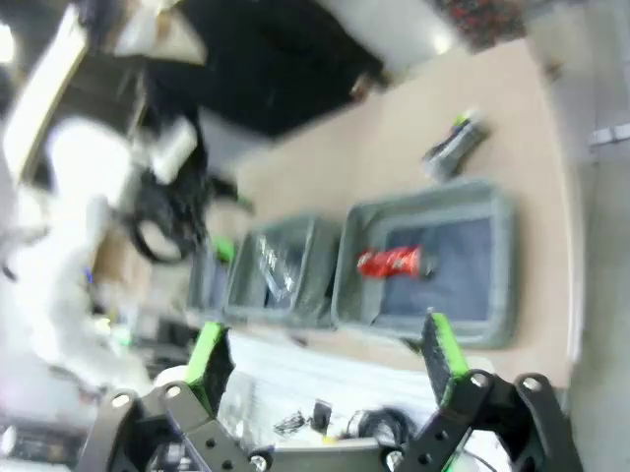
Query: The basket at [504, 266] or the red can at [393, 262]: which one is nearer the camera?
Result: The basket.
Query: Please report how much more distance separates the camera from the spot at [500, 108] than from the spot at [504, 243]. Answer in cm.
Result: 10.8 centimetres.
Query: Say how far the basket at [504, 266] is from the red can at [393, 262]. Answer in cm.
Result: 19.2 centimetres.
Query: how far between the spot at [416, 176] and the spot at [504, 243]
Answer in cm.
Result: 25.7 centimetres.
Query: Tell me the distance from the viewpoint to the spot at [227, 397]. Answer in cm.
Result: 104.5 centimetres.
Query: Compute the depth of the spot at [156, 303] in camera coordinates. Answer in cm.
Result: 281.1 centimetres.
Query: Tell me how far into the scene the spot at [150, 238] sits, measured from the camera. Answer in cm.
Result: 220.1 centimetres.
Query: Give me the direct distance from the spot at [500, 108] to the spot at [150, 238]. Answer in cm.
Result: 219.1 centimetres.
